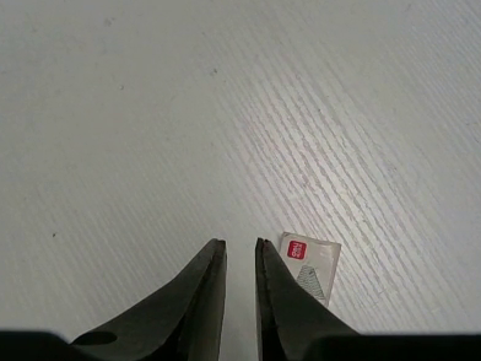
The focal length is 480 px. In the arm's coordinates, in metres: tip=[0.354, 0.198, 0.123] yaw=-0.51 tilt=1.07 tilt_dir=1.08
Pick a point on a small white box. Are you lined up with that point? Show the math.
Small white box: pixel (311, 258)
Spot straight below the gripper: (255, 267)
Error right in the image ≈ 0.028 m
Error up in the image ≈ 0.004 m
Image right, in the arm's axes = (cos(yaw), sin(yaw)) = (cos(-0.51), sin(-0.51)) = (0.873, -0.488)
Image up, in the arm's axes = (-sin(yaw), cos(yaw)) = (0.488, 0.873)
Move = error right × image right + error up × image up = 0.028 × (0.873, -0.488) + 0.004 × (0.488, 0.873) = (0.026, -0.010) m
Goal = tip + move = (0.354, 0.198) + (0.026, -0.010) = (0.380, 0.188) m
Distance to move = √(0.026² + (-0.010)²) = 0.028 m
Lined up (within 0.02 m)? 0.028 ≥ 0.02, so no
